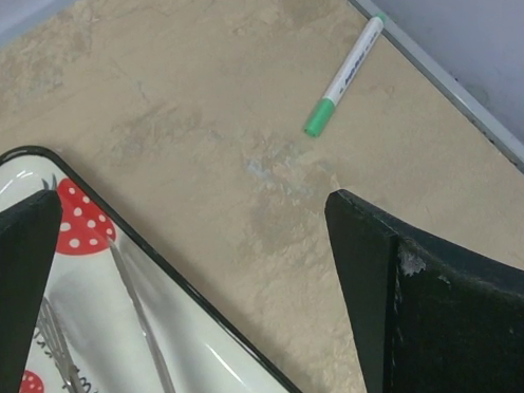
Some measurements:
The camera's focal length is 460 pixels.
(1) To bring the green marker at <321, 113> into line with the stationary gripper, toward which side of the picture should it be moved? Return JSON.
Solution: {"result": "left"}
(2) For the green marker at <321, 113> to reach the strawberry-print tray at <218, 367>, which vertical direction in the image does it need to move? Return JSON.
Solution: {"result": "down"}
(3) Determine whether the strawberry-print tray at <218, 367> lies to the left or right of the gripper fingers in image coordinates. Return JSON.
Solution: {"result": "right"}
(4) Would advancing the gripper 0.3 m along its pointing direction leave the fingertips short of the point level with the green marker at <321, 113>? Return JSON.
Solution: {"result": false}
